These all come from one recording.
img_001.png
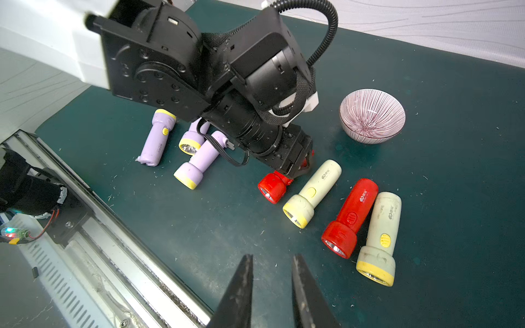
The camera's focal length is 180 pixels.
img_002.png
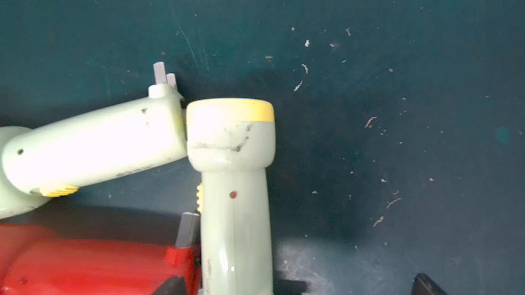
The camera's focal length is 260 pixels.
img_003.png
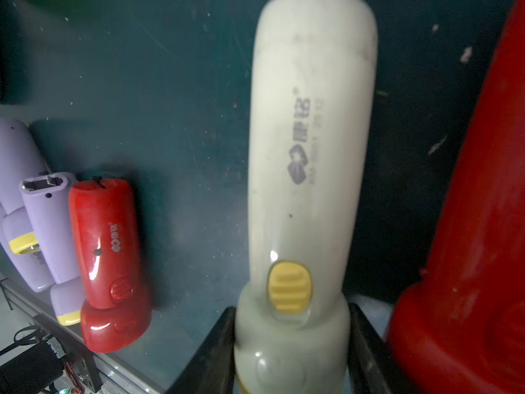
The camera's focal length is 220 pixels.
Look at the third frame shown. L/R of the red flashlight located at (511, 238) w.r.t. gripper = right
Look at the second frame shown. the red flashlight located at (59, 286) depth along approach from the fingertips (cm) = 2.2
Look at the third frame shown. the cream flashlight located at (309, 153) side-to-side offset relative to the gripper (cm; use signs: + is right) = 0.5
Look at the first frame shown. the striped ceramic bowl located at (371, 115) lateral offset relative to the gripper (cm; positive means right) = 21.2
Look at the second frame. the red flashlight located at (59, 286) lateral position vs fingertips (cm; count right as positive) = -12.1
